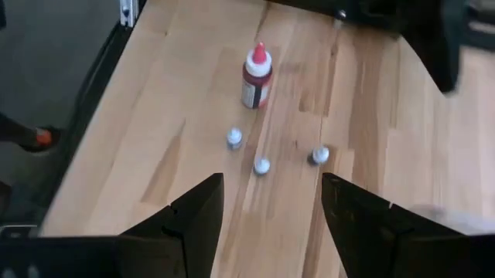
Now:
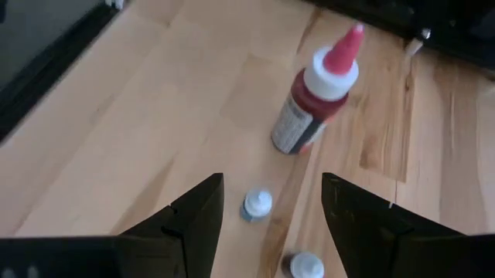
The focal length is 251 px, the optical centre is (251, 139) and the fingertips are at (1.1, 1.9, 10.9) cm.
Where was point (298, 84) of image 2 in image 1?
[244, 70]
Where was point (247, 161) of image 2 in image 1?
[228, 116]
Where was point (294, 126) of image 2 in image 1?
[248, 92]
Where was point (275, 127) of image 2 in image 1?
[242, 93]
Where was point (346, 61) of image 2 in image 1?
[262, 56]
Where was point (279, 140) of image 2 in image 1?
[245, 101]
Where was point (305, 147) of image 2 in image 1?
[260, 104]
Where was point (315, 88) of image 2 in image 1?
[252, 72]
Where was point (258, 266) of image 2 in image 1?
[240, 174]
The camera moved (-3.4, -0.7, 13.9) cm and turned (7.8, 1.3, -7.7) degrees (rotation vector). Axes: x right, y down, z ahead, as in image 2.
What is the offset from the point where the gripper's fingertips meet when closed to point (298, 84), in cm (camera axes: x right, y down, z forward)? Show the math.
Match in image 1: (244, 70)
Lens distortion: small
With the camera's turn undone = (244, 70) rotated by (-7.8, -1.3, 7.7) degrees = (245, 105)
Disparity in x = 245 - 298 = -53 px
Pixels from centre = 245 - 251 = -6 px
Depth = (focal length * move right - pixels from centre * move ahead) / disparity = (251 * (-3.4) - (-6) * 13.9) / (-53) = (-853.4 - (-83.4)) / (-53) = -770 / (-53) = 14.5 cm
Right of the camera = (x - centre x) * depth / focal length = (298 - 251) * 14.5 / 251 = 2.7 cm
Down from the camera = (y - centre y) * depth / focal length = (84 - 139) * 14.5 / 251 = -3.2 cm
From the fingertips = (right, down, depth) - fingertips = (2.7, -3.2, 14.5) - (1.1, 1.9, 10.9) = (1.6, -5.1, 3.6) cm
Between the fingers? no
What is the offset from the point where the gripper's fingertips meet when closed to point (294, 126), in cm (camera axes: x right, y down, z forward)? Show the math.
Match in image 1: (248, 92)
Lens distortion: small
With the camera's turn undone = (248, 92) rotated by (-7.8, -1.3, 7.7) degrees = (246, 126)
Disparity in x = 246 - 294 = -48 px
Pixels from centre = 246 - 251 = -5 px
Depth = (focal length * move right - pixels from centre * move ahead) / disparity = (251 * (-3.4) - (-5) * 13.9) / (-48) = (-853.4 - (-69.5)) / (-48) = -783.9 / (-48) = 16.3 cm
Right of the camera = (x - centre x) * depth / focal length = (294 - 251) * 16.3 / 251 = 2.8 cm
Down from the camera = (y - centre y) * depth / focal length = (126 - 139) * 16.3 / 251 = -0.8 cm
From the fingertips = (right, down, depth) - fingertips = (2.8, -0.8, 16.3) - (1.1, 1.9, 10.9) = (1.7, -2.7, 5.4) cm
Between the fingers? no
